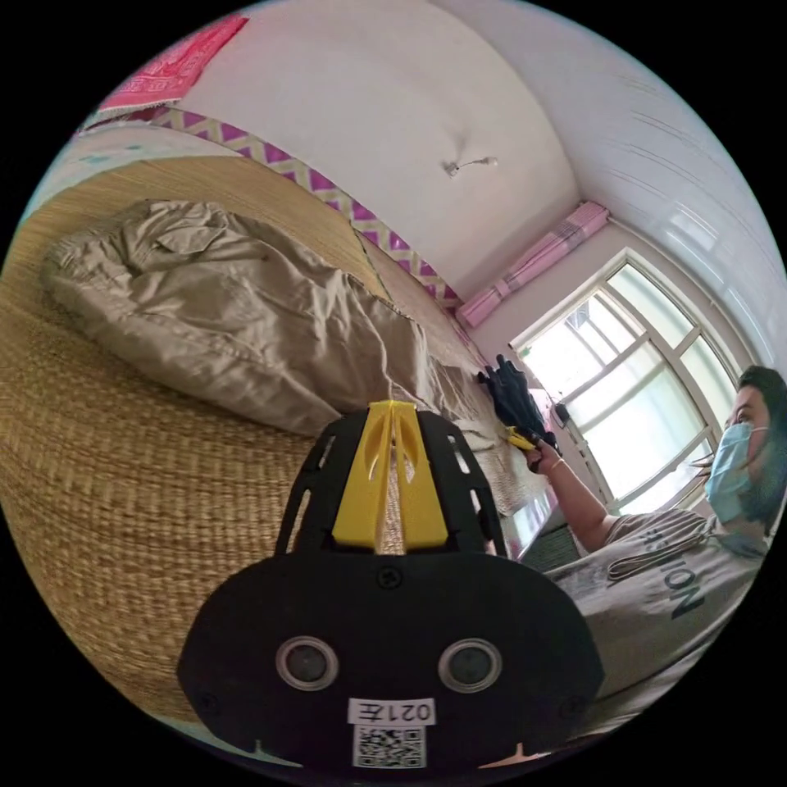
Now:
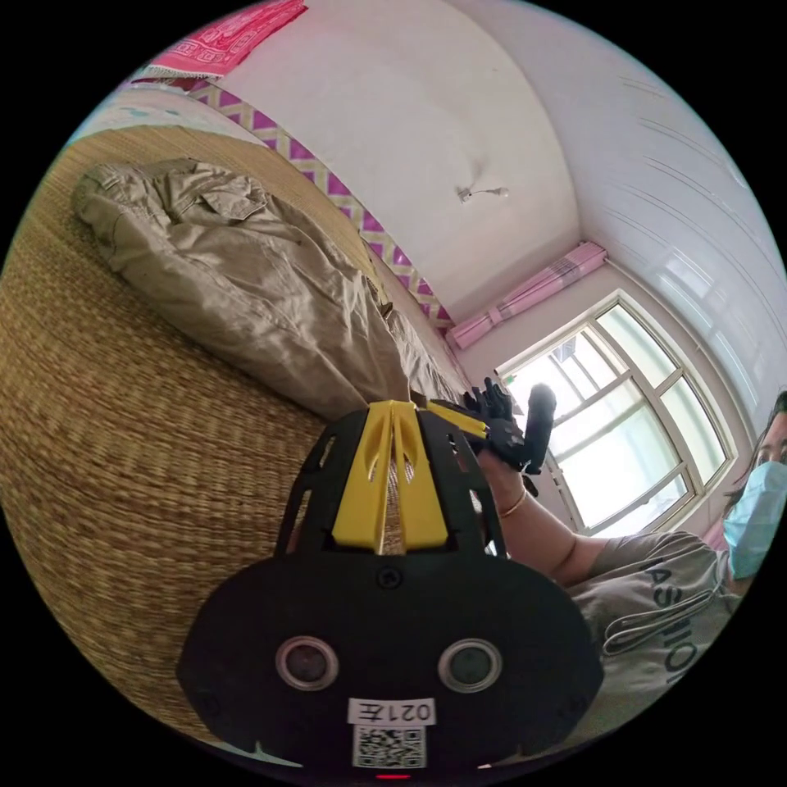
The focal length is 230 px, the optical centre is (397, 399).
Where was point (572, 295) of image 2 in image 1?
[579, 258]
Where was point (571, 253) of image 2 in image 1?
[573, 215]
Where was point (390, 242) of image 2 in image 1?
[384, 228]
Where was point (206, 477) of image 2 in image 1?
[192, 509]
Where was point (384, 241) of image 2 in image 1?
[378, 228]
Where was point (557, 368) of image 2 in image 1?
[574, 335]
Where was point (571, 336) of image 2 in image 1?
[584, 301]
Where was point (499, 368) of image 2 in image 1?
[513, 341]
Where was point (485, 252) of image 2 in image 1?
[483, 224]
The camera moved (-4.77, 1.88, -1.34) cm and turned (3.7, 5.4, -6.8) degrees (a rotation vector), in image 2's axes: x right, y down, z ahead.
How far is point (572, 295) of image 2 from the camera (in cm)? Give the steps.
In image 1: (579, 258)
Lens distortion: too large to triangulate
Estimated depth ≈ 207.3 cm
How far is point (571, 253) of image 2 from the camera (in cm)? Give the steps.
In image 1: (573, 215)
Lens distortion: too large to triangulate
Estimated depth ≈ 200.7 cm
